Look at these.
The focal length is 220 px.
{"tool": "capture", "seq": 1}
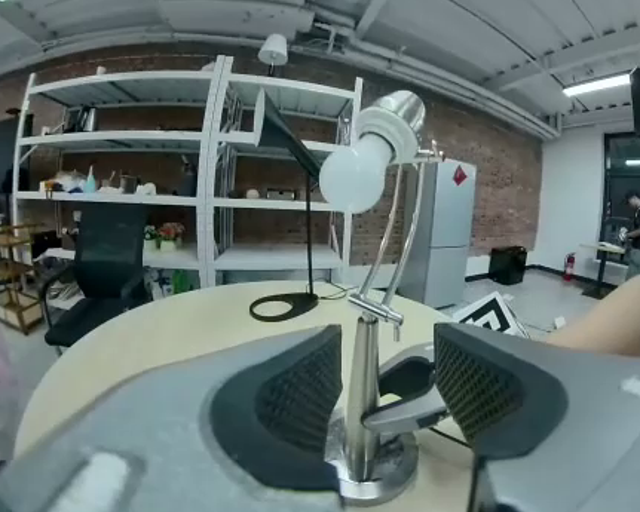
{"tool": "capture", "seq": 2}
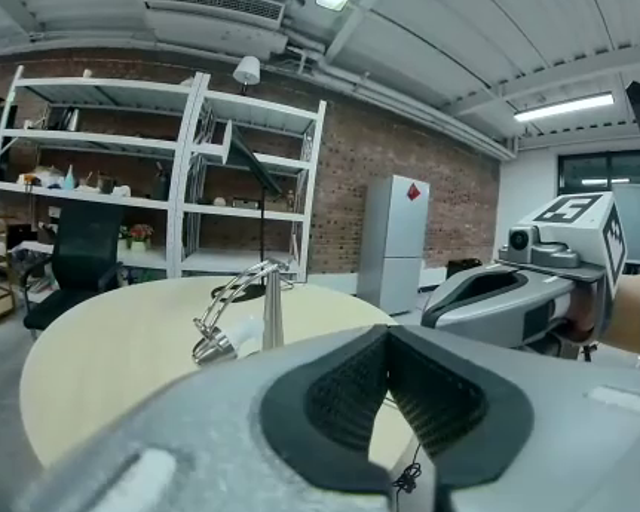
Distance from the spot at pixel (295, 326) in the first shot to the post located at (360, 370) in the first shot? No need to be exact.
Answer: Around 0.4 m
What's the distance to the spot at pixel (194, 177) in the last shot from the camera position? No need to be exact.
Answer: Around 1.9 m
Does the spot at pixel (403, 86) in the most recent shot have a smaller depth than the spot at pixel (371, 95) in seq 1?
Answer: No
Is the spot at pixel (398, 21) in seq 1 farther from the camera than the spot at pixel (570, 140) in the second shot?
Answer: No
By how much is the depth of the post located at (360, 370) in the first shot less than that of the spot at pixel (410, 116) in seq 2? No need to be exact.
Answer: 2.1 m
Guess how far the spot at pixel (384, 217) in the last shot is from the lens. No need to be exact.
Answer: Around 2.1 m
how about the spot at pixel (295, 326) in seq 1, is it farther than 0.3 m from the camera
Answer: Yes
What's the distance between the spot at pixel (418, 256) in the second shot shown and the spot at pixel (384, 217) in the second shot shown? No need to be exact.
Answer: Around 0.6 m
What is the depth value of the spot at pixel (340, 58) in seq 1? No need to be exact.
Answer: Around 1.7 m
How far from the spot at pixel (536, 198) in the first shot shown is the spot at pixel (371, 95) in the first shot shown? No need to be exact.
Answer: Around 3.5 m
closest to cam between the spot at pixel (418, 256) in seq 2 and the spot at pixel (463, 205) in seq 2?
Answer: The spot at pixel (418, 256) in seq 2
